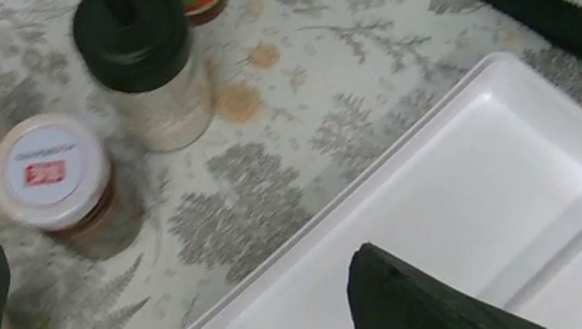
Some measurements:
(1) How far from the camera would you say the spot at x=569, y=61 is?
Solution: The camera is 43.1cm from the spot at x=569, y=61.
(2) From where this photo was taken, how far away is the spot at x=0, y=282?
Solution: Roughly 13.6cm.
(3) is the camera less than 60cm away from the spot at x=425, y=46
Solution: yes
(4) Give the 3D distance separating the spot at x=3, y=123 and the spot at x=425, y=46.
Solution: I get 29.3cm.
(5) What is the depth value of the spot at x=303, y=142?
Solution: Approximately 41.2cm.
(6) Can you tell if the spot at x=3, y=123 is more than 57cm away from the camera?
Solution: no
